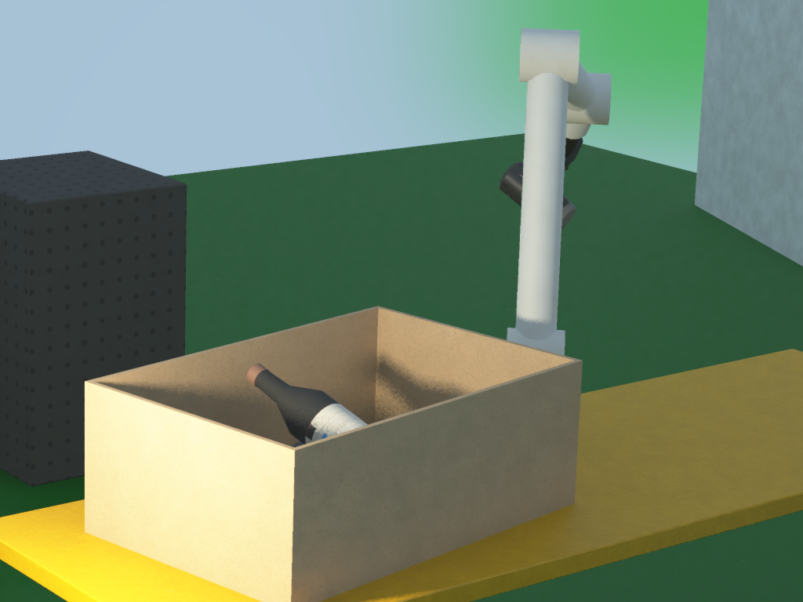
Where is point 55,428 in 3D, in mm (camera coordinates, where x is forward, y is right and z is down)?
(5230, -780, 287)

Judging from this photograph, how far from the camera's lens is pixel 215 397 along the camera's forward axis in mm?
3370

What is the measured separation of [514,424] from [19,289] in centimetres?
213.3

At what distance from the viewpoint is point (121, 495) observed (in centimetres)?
317.0

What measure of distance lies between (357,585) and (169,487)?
283mm

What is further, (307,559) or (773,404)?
(773,404)

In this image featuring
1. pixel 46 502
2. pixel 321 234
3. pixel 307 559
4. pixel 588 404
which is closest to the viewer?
pixel 307 559

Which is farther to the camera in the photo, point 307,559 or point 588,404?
point 588,404

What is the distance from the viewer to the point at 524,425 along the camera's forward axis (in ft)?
10.786

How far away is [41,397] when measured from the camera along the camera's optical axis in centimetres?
518.8

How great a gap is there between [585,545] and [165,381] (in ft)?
2.087

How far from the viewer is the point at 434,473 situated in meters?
3.152

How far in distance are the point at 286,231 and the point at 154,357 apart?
2.404 m

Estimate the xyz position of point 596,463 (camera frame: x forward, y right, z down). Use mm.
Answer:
(3601, 302, 252)

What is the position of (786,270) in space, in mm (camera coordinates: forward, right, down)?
(7444, 1236, -97)

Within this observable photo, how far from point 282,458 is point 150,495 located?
27.1 centimetres

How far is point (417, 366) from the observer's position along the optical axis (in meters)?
3.573

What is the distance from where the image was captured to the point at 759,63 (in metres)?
7.775

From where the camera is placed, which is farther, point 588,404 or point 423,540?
point 588,404

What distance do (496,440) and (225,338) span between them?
10.741ft

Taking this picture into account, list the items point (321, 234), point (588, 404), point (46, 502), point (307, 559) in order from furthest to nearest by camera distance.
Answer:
point (321, 234) > point (46, 502) > point (588, 404) > point (307, 559)

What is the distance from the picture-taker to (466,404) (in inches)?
125.09

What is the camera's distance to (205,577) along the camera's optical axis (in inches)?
121.39
